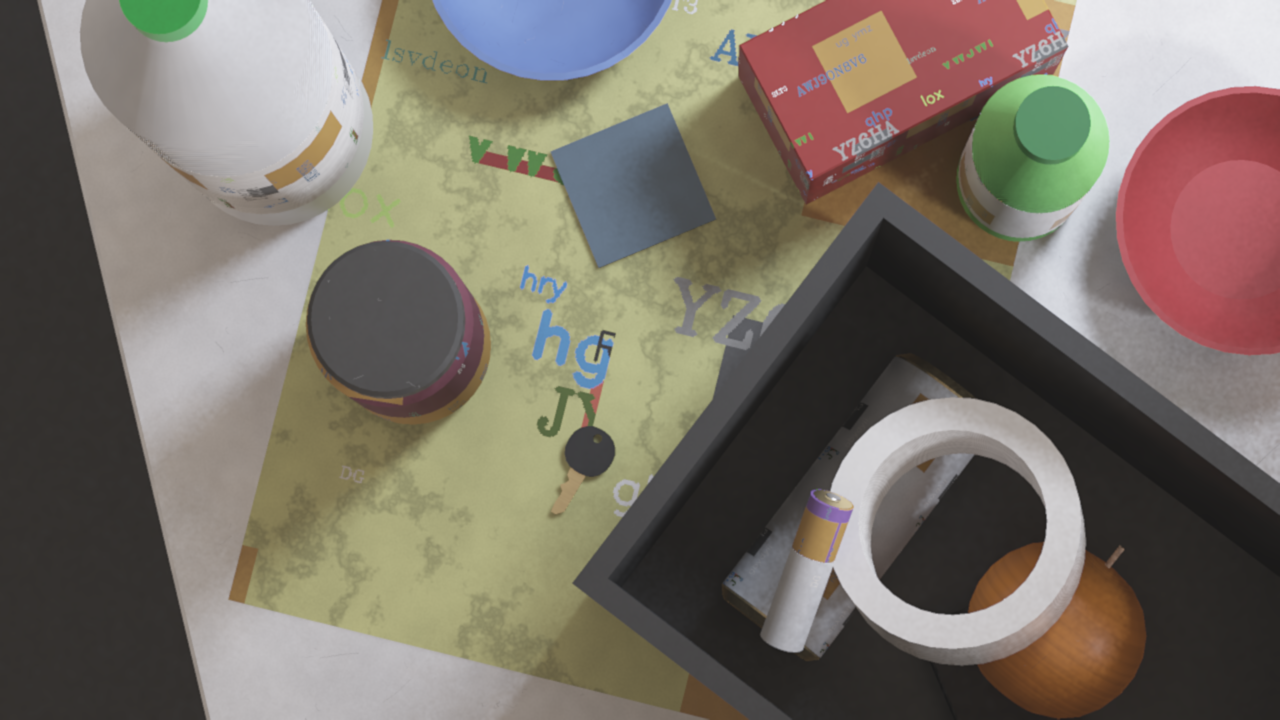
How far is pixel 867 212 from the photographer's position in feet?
4.395

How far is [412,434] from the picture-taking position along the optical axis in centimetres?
150.7

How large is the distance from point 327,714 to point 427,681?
4.7 cm

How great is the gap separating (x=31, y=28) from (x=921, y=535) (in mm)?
975

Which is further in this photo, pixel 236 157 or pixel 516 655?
pixel 516 655

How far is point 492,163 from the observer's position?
1.517 metres

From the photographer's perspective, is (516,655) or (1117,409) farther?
(516,655)

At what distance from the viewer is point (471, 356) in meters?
1.419

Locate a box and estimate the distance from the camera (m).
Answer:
(886, 77), 1.437 m

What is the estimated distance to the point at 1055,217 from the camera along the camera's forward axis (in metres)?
1.436

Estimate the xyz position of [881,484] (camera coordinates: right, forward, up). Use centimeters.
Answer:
(10.0, 139.8, -5.2)

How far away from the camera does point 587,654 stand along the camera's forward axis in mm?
1497

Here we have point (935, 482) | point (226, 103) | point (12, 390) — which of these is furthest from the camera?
point (12, 390)

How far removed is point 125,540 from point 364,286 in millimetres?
883

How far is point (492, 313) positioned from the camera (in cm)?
151.1

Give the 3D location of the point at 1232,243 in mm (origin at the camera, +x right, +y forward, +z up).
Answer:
(263, 1501, 52)

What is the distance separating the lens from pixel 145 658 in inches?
87.25

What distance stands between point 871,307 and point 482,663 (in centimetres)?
23.4
